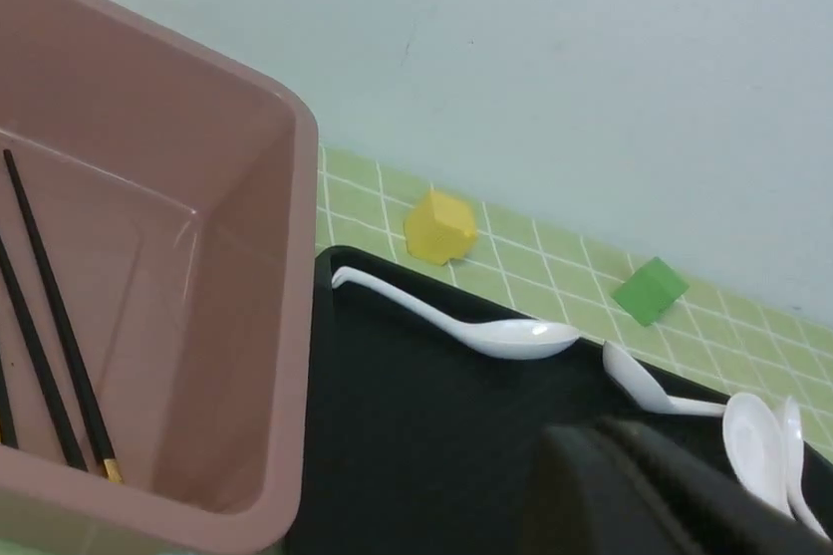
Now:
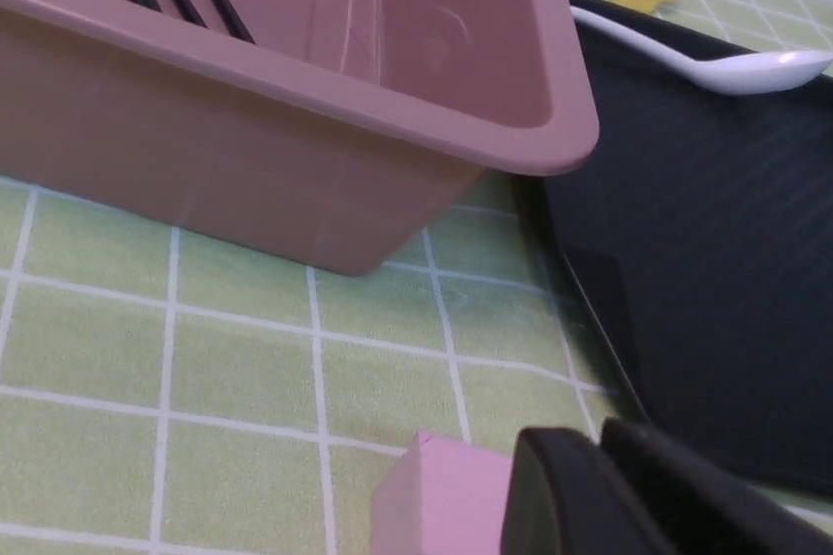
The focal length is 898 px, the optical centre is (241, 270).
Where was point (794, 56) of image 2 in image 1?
[547, 329]
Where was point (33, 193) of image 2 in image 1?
out of view
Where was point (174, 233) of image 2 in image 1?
out of view
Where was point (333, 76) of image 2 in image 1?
[76, 473]
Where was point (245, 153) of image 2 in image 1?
[12, 500]
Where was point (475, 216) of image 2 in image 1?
hidden
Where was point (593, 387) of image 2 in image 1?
out of view
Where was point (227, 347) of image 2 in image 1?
out of view
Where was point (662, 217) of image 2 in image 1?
[405, 492]
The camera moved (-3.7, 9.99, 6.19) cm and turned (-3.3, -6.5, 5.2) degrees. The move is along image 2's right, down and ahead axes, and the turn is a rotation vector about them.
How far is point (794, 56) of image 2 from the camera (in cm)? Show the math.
Match in image 1: (547, 329)
Lens distortion: small
Without the rotation = (547, 329) rotated by (3.3, 6.5, -5.2) degrees = (667, 245)
Disparity in y = 245 - 56 = 189 px
Pixels from centre = 245 - 270 = -25 px
Depth = (focal length * move down - pixels from centre * move ahead) / disparity = (898 * 9.99 - (-25) * 6.19) / 189 = (8971.02 - (-154.75)) / 189 = 9125.77 / 189 = 48.3 cm
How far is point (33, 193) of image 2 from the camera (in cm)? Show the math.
Match in image 1: out of view, so can't triangulate
Depth ≈ 29.1 cm
